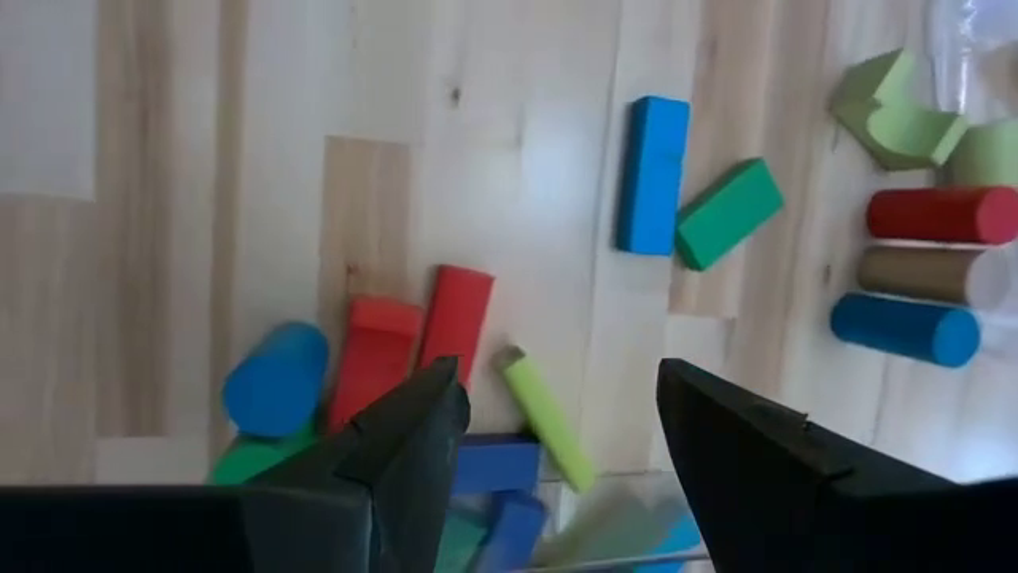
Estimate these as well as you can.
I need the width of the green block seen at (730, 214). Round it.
3 centimeters

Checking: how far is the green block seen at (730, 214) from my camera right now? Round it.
26 centimeters

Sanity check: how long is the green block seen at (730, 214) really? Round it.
6 centimeters

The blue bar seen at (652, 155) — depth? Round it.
25 centimeters

